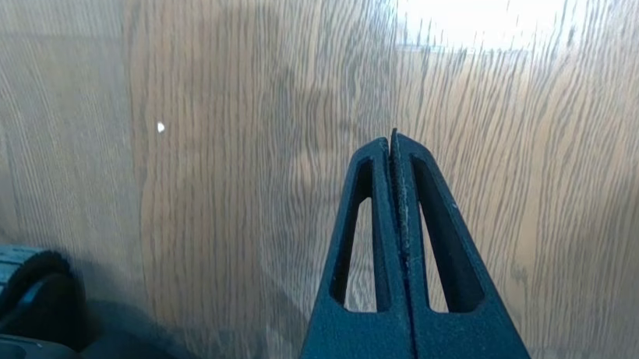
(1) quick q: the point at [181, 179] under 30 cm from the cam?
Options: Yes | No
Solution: No
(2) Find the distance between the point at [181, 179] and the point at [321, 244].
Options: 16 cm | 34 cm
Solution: 16 cm
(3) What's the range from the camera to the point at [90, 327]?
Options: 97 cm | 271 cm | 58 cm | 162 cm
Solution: 58 cm
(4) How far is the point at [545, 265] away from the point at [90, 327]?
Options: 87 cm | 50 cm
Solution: 50 cm
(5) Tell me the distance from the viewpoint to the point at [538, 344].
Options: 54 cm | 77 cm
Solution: 54 cm
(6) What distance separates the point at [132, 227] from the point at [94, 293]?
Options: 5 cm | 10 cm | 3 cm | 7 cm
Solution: 10 cm
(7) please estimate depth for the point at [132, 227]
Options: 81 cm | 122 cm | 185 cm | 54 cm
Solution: 54 cm
